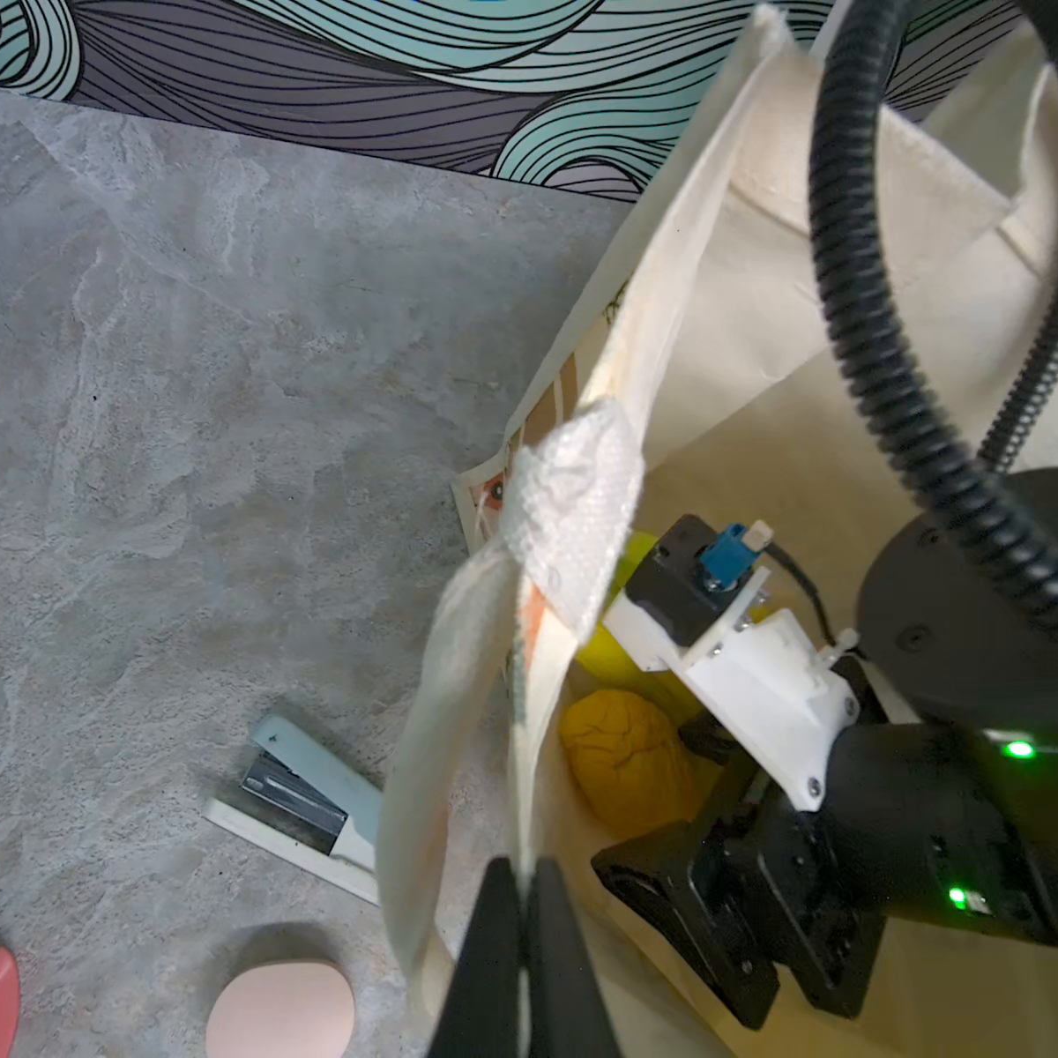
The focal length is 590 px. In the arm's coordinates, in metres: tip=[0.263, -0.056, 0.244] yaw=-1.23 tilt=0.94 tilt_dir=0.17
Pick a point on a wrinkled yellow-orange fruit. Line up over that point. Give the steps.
Wrinkled yellow-orange fruit: at (629, 762)
Spot straight below the gripper: (404, 863)
Gap right in the image ≈ 0.107 m
Gap up in the image ≈ 0.042 m
Image right, in the arm's axes = (cos(yaw), sin(yaw)) = (cos(-1.23), sin(-1.23)) = (0.334, -0.942)
Image up, in the arm's axes = (-sin(yaw), cos(yaw)) = (0.942, 0.334)
Move = gap right · image right + gap up · image up = 0.107 · (0.334, -0.942) + 0.042 · (0.942, 0.334) = (0.075, -0.087) m
New position = tip + move = (0.263, -0.056) + (0.075, -0.087) = (0.338, -0.143) m
Length of the move = √(0.075² + (-0.087)²) = 0.115 m
Lined up before moving (within 0.02 m)? 0.115 ≥ 0.02, so no
